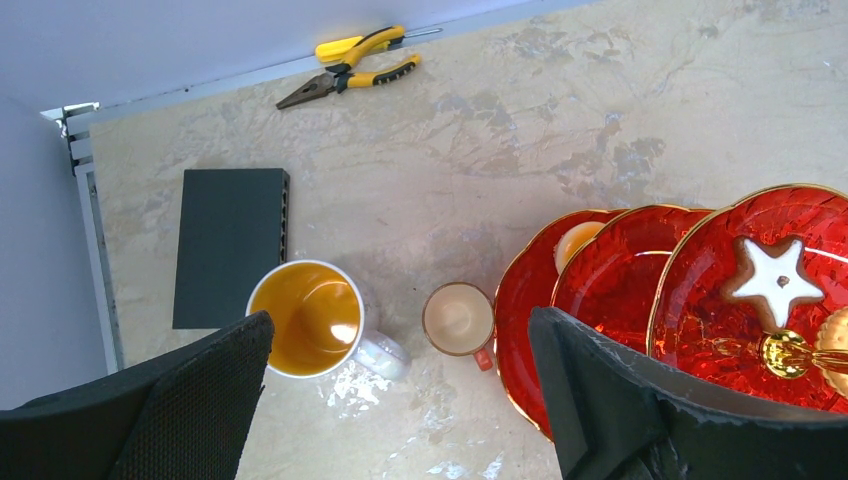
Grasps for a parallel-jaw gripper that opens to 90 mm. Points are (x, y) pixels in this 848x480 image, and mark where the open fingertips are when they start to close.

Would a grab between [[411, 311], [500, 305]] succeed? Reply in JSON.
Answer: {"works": true}

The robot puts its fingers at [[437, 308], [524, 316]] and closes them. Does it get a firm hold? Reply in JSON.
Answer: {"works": false, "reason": "finger_hits_object"}

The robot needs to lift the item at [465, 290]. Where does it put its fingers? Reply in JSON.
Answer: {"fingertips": [[450, 364], [462, 274]]}

